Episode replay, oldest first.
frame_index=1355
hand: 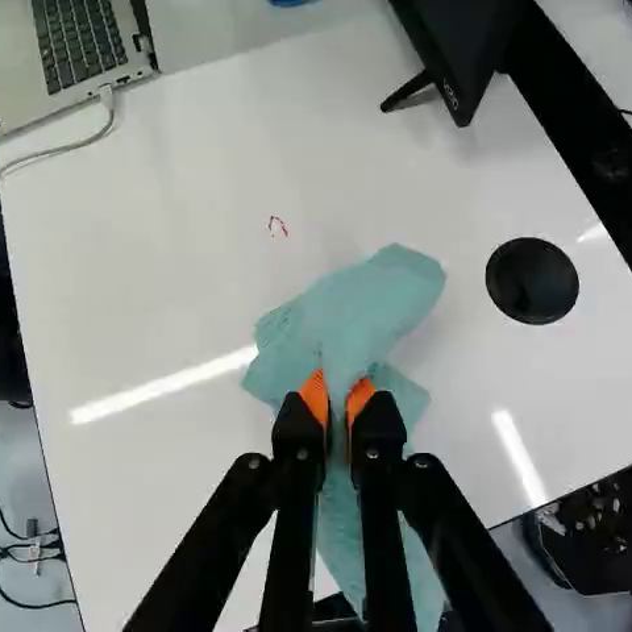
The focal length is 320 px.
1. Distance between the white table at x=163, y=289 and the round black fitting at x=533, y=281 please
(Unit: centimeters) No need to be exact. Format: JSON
{"answer_cm": 37}
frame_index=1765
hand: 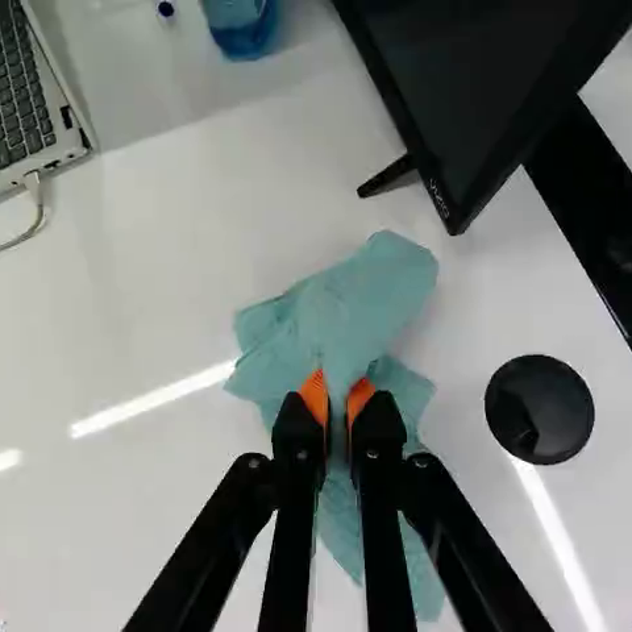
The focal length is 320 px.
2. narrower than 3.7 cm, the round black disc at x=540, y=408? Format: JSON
{"answer": false}
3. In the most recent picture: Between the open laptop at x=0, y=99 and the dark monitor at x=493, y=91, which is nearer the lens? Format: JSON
{"answer": "dark monitor"}
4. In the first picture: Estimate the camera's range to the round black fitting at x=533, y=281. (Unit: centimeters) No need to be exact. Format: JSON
{"answer_cm": 31}
